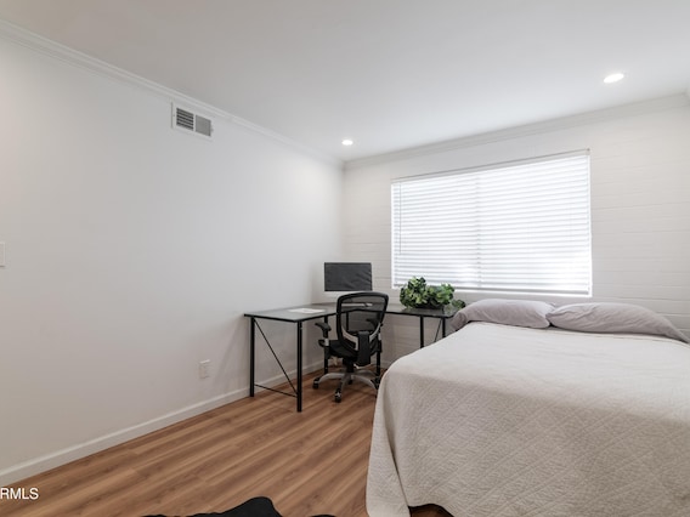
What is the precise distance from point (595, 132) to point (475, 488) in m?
3.21

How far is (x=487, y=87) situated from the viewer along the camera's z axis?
281cm

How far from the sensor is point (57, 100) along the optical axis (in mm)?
2250

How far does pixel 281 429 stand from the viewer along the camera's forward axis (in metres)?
2.74

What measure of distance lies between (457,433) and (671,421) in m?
0.79

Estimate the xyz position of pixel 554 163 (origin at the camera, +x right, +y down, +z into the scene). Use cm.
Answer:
(204, -93, 350)

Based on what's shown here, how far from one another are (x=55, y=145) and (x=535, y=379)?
3.07m

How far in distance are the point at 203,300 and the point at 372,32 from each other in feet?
7.86

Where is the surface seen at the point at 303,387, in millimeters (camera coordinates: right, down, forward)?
(-439, 1348, 3710)

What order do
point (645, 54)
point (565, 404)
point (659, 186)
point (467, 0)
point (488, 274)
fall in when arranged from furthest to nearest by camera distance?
point (488, 274) > point (659, 186) > point (645, 54) > point (467, 0) > point (565, 404)

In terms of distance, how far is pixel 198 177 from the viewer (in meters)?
3.05

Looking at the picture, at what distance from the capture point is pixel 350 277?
4.18 meters

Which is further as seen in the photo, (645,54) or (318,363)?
(318,363)

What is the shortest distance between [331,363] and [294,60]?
337 cm

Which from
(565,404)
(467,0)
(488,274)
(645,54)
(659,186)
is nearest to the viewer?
(565,404)

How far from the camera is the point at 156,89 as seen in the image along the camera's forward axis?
8.95 ft

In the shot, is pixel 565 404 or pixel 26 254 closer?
pixel 565 404

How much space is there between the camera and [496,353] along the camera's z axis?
2166 mm

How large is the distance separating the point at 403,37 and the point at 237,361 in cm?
294

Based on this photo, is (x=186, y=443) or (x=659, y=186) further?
(x=659, y=186)

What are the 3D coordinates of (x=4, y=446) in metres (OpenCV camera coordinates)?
(-1.93, 1.06, 1.99)

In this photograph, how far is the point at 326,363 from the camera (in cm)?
410

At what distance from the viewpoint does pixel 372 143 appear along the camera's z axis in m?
4.11
